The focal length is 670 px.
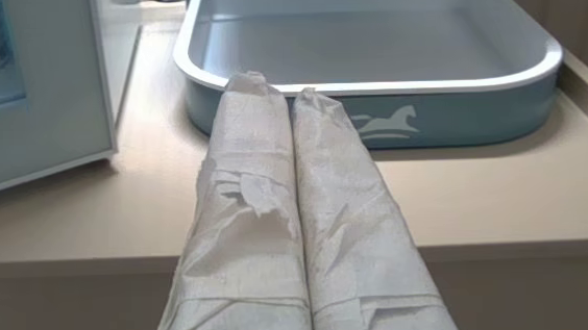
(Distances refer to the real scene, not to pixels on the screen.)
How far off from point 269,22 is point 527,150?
372 mm

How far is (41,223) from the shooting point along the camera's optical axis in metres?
0.483

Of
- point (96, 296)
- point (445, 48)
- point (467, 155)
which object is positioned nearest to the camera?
point (96, 296)

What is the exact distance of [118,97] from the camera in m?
0.578

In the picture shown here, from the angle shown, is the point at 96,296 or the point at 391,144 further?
the point at 391,144

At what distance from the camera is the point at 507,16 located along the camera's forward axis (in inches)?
28.66

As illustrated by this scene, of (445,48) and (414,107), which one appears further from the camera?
(445,48)

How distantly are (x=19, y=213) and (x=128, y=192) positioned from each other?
0.083m

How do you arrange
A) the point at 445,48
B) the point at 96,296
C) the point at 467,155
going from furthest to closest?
1. the point at 445,48
2. the point at 467,155
3. the point at 96,296

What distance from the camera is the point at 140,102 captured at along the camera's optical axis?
25.41 inches

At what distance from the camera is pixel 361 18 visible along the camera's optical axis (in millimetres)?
836

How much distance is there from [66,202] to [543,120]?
15.93 inches

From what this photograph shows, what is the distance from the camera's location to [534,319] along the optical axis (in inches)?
20.57

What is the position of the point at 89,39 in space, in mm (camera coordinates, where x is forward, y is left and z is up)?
(483, 150, 92)

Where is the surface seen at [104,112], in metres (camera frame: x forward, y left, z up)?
(0.516, 0.147, 0.040)

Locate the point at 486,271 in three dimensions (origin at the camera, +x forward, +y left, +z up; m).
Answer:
(0.485, -0.132, -0.074)

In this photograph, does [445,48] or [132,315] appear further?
[445,48]

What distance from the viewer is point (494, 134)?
576mm

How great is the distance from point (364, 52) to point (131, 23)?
0.831 ft

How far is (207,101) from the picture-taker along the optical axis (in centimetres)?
57.3

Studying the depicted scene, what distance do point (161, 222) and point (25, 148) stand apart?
0.132 metres

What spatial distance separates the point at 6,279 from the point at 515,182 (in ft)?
1.243

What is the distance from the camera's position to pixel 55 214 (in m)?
0.491
